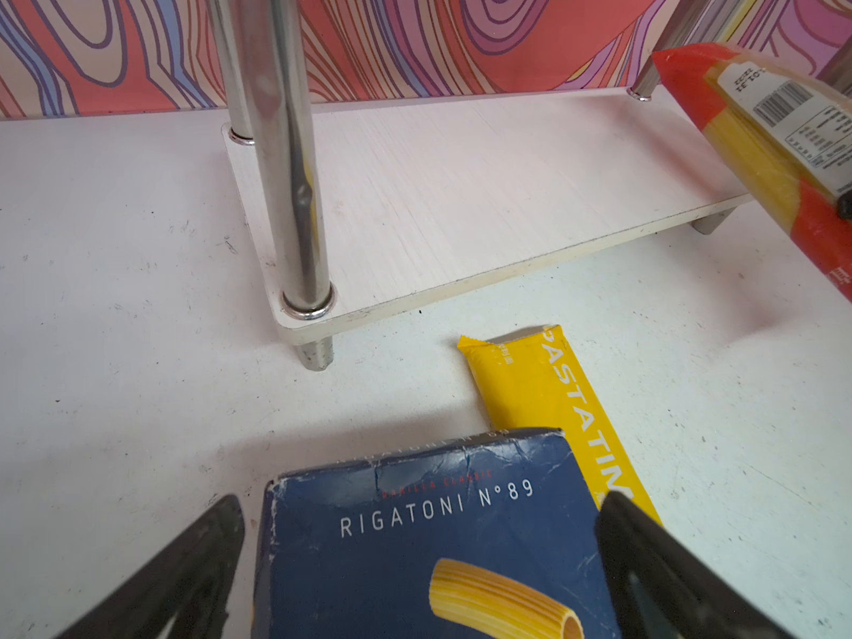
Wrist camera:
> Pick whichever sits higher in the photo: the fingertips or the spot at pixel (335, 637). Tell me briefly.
The fingertips are higher in the photo.
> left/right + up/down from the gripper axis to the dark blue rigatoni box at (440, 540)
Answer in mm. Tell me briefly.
You'd move 10 millimeters to the right and 56 millimeters down.
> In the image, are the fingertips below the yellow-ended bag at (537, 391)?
Yes.
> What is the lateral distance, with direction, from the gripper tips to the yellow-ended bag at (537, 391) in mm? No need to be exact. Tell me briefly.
Maybe 80 millimeters to the right.
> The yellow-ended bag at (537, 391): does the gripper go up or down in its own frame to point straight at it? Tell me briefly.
Go down.
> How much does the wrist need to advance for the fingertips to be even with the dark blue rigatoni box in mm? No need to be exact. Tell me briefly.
The dark blue rigatoni box is 31 millimeters ahead.
